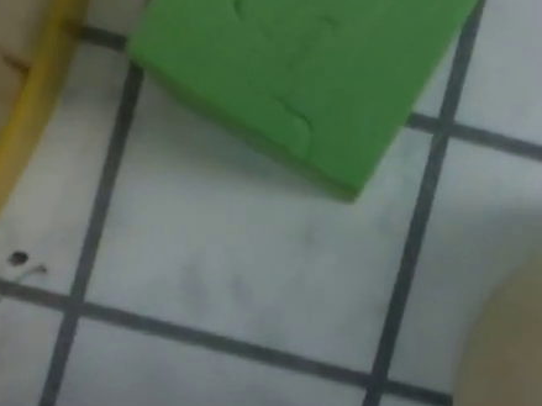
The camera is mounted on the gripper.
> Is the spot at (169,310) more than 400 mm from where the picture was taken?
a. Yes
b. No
b
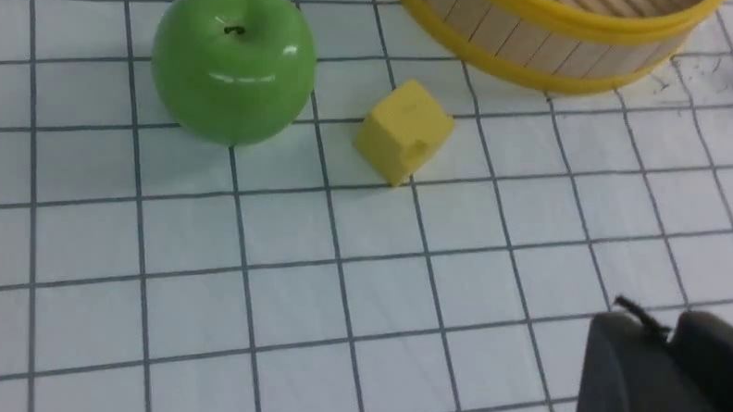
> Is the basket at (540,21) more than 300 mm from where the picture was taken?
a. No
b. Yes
b
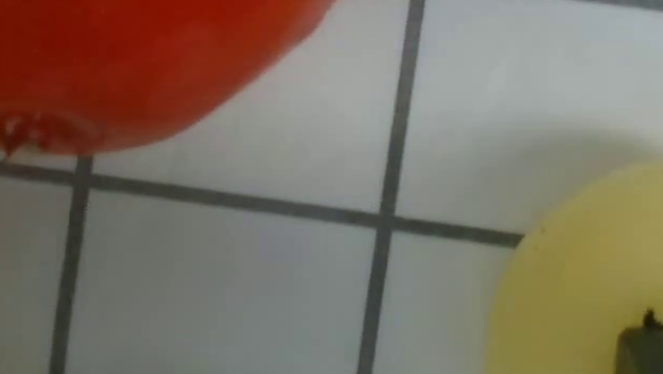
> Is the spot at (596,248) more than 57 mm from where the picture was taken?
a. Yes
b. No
a
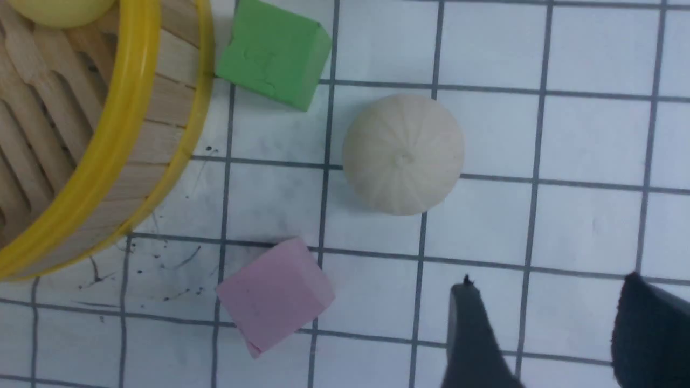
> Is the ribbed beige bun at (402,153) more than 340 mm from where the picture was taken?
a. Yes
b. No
b
